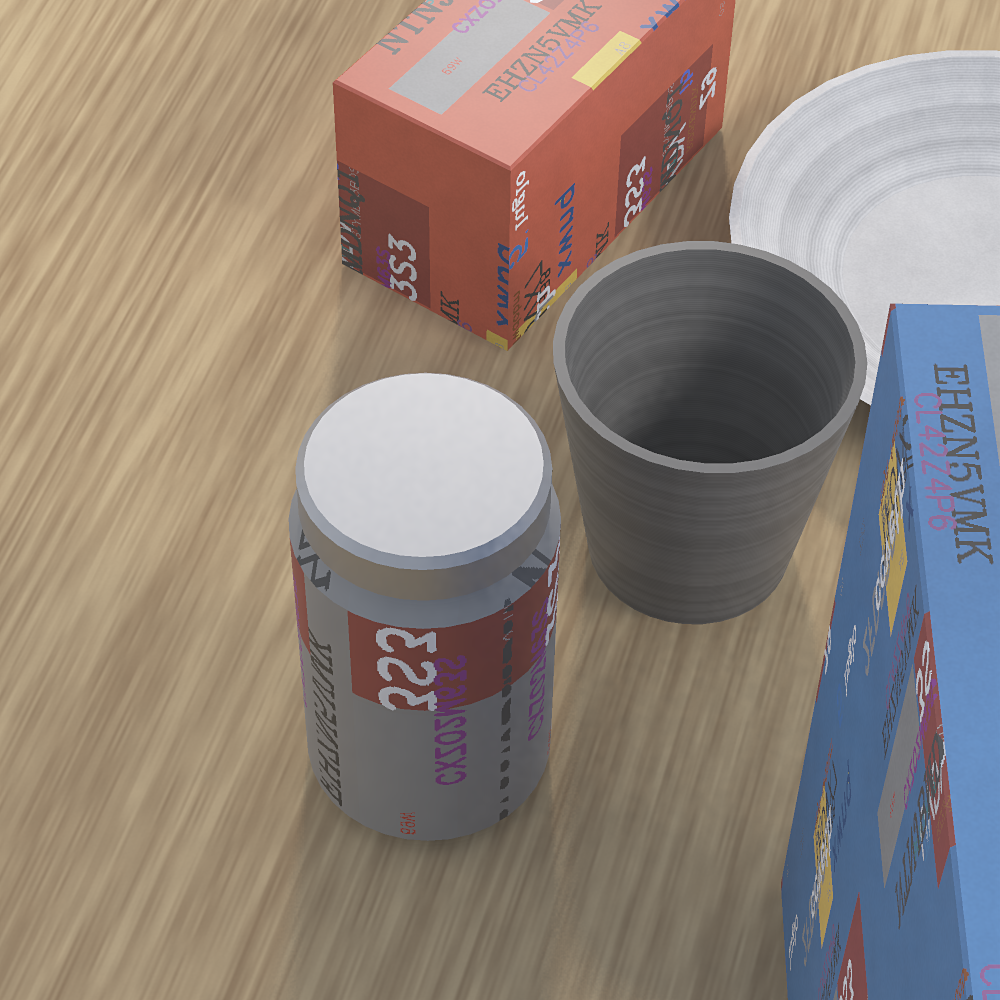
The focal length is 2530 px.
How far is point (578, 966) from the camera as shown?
613 mm

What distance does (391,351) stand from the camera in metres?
0.739

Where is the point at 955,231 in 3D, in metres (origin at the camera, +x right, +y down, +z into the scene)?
(0.138, -0.081, 0.767)

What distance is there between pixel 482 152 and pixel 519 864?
193mm

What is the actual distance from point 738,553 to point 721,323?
0.066 m

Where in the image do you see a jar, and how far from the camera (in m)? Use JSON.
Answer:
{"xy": [426, 603], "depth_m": 0.558}

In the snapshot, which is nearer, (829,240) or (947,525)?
(947,525)

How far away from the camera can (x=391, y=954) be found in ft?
2.015

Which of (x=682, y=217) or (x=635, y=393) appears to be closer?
(x=635, y=393)

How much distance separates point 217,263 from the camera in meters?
0.761

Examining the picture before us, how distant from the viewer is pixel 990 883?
15.26 inches

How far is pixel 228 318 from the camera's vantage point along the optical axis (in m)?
0.747

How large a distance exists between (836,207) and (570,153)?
10.0 cm

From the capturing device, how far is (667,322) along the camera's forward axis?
673 mm

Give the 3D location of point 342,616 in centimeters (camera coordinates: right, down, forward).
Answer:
(-3.5, 2.6, 56.5)

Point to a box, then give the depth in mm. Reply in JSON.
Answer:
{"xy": [518, 144], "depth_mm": 688}

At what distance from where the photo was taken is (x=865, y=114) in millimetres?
780

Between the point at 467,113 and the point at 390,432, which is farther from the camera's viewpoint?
the point at 467,113

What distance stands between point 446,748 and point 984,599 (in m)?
0.202
